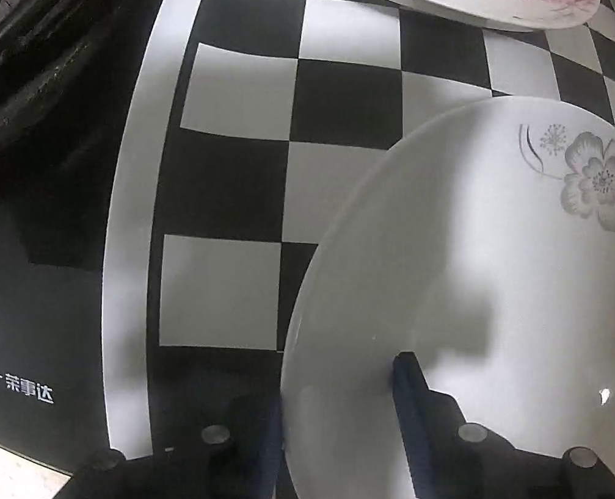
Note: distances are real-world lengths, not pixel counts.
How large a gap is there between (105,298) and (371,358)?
0.091 metres

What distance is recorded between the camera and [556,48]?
15.0cm

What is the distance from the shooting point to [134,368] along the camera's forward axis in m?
0.112

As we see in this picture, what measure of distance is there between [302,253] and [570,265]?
0.114 meters

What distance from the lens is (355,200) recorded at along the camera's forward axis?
0.336 feet

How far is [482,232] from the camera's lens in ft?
0.418

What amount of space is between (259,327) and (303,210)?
4.2 cm

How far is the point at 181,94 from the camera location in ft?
0.415

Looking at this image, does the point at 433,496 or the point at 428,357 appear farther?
the point at 428,357

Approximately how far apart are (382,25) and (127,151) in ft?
0.387

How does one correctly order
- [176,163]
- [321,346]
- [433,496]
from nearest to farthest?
[433,496] → [321,346] → [176,163]

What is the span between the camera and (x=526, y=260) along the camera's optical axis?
0.130 m

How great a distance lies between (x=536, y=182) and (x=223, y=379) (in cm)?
13.7

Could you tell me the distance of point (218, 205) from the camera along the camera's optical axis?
124mm

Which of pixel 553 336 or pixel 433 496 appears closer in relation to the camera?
pixel 433 496

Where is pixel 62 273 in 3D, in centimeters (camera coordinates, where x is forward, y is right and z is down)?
(11.5, -9.0, 0.8)

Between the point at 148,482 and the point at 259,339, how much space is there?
0.063 meters

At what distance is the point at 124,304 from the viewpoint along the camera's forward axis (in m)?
0.114

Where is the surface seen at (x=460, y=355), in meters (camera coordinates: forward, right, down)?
(0.126, 0.056, 0.039)

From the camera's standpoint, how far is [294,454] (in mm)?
94

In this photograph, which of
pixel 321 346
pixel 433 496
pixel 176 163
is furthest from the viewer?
pixel 176 163

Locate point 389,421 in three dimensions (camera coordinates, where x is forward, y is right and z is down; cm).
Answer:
(11.3, 2.6, 5.8)

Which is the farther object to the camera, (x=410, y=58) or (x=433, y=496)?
(x=410, y=58)
